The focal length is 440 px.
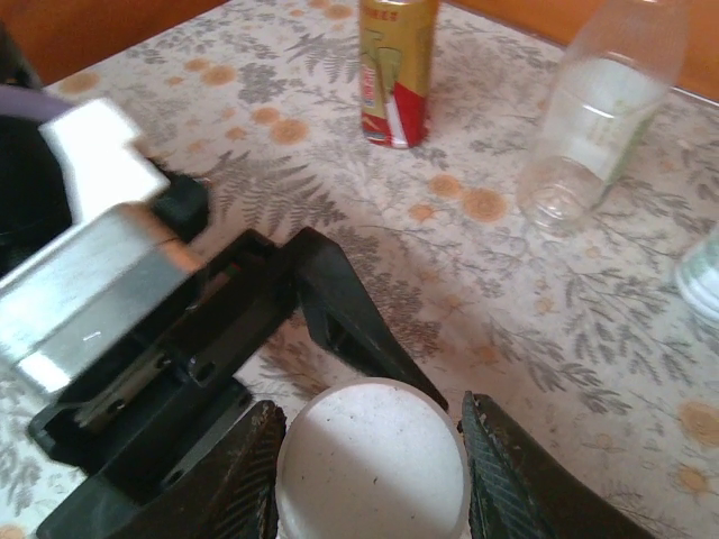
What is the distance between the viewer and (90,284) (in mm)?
88

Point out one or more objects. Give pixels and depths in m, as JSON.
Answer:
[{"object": "ridged white cap", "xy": [371, 442], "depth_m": 0.089}]

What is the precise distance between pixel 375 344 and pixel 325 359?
16.9 centimetres

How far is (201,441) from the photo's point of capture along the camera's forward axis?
168 mm

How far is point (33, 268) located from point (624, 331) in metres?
0.342

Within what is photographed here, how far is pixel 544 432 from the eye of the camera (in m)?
0.276

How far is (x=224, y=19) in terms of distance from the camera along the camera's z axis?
0.599 metres

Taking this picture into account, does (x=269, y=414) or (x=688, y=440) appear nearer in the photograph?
(x=269, y=414)

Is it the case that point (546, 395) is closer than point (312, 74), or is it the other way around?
point (546, 395)

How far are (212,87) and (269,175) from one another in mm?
176

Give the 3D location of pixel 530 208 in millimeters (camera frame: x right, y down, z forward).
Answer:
(147, -57, 379)

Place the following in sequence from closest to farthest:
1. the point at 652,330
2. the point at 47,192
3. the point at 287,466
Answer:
the point at 287,466
the point at 47,192
the point at 652,330

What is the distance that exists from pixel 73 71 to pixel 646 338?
2.430ft

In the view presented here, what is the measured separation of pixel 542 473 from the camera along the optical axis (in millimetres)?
61

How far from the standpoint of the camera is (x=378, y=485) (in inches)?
3.37

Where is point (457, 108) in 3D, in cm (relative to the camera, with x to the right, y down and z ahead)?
(10.2, -17.6, 46.3)

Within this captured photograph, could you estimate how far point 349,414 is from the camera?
0.092 meters

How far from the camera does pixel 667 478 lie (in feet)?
0.843
